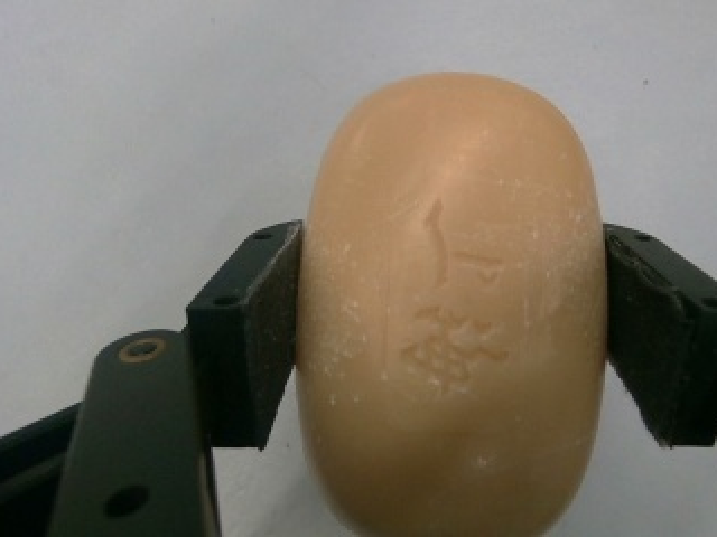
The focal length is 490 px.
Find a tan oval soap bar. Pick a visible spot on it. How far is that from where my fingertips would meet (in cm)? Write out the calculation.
Where the fingertips would meet: pixel (438, 247), depth ≈ 10.8 cm
Tan oval soap bar: pixel (451, 291), depth ≈ 8.0 cm
Forward = object depth - fingertip depth = 8.0 - 10.8 = -2.8 cm
Right of the fingertips ≈ 0.1 cm
Down from the fingertips ≈ 0.8 cm
Straight-line distance = √(forward² + right² + down²) = √((-2.8)² + 0.1² + 0.8²) = 2.9 cm
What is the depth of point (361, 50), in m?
0.160
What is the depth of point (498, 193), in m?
0.084
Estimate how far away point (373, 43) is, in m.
0.160
